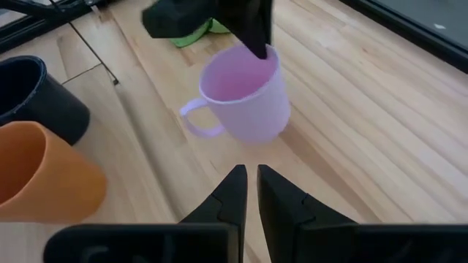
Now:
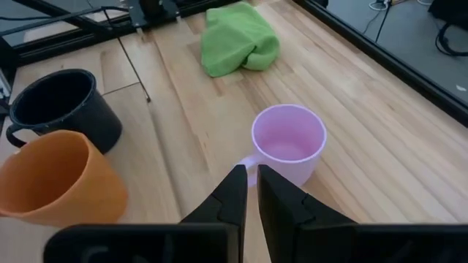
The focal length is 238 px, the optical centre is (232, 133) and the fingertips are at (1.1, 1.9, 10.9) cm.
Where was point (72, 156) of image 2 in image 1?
[28, 148]
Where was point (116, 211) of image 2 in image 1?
[95, 199]
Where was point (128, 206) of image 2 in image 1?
[108, 192]
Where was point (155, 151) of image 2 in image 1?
[128, 132]
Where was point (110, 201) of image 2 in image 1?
[84, 189]
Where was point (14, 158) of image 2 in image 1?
out of view
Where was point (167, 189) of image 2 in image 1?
[146, 169]
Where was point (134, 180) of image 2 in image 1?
[112, 166]
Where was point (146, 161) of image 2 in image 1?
[122, 145]
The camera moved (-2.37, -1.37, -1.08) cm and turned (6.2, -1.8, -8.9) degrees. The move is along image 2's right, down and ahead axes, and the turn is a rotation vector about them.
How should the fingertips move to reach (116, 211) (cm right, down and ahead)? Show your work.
Match in image 1: (95, 199)
Lens distortion: small
Corrected for the turn = (95, 199) rotated by (-6.2, 1.8, 8.9) degrees = (90, 204)
Parallax in x = 90 − 116 = -26 px
Pixels from centre = 90 − 232 = -142 px
Depth = (focal length × move right − pixels from centre × move ahead) ÷ parallax = (238 × (-2.37) − (-142) × (-1.08)) ÷ (-26) = (-564.06 − 153.36) ÷ (-26) = -717.42 ÷ (-26) = 27.6 cm
Right of the camera ≈ -13.6 cm
Down from the camera ≈ 9.2 cm
Offset = (right, down, depth) − fingertips = (-13.6, 9.2, 27.6) − (1.1, 1.9, 10.9) = (-14.7, 7.3, 16.7) cm
Between the fingers? no
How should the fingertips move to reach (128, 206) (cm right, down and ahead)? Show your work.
Match in image 1: (108, 192)
Lens distortion: small
Corrected for the turn = (108, 192) rotated by (-6.2, 1.8, 8.9) degrees = (104, 199)
Parallax in x = 104 − 128 = -24 px
Pixels from centre = 104 − 232 = -128 px
Depth = (focal length × move right − pixels from centre × move ahead) ÷ parallax = (238 × (-2.37) − (-128) × (-1.08)) ÷ (-24) = (-564.06 − 138.24) ÷ (-24) = -702.3 ÷ (-24) = 29.3 cm
Right of the camera ≈ -12.9 cm
Down from the camera ≈ 9.1 cm
Offset = (right, down, depth) − fingertips = (-12.9, 9.1, 29.3) − (1.1, 1.9, 10.9) = (-14.0, 7.2, 18.4) cm
Between the fingers? no
